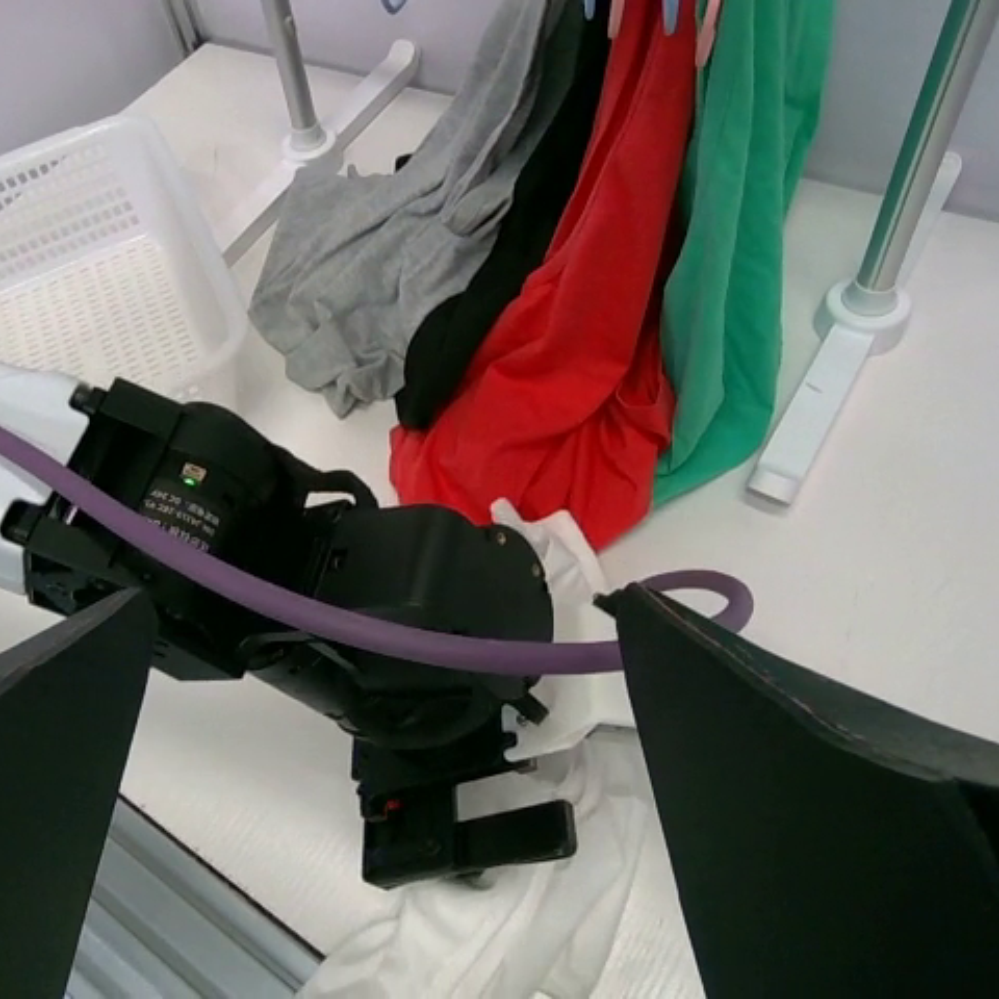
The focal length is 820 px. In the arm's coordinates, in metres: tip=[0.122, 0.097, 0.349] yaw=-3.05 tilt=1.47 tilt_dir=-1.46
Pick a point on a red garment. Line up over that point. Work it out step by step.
Red garment: pixel (560, 415)
Spot straight below the gripper: (483, 895)
Gap right in the picture ≈ 0.070 m
Gap up in the picture ≈ 0.275 m
Picture right, in the arm's axes = (cos(yaw), sin(yaw)) = (cos(-3.05), sin(-3.05)) = (-0.996, -0.091)
Picture up, in the arm's axes = (-sin(yaw), cos(yaw)) = (0.091, -0.996)
Move = gap right × picture right + gap up × picture up = 0.070 × (-0.996, -0.091) + 0.275 × (0.091, -0.996) = (-0.045, -0.280) m
Goal = tip + move = (0.122, 0.097) + (-0.045, -0.280) = (0.077, -0.183) m
Distance to move = √((-0.045)² + (-0.280)²) = 0.284 m
Already lined up (within 0.02 m)? 0.284 ≥ 0.02, so no
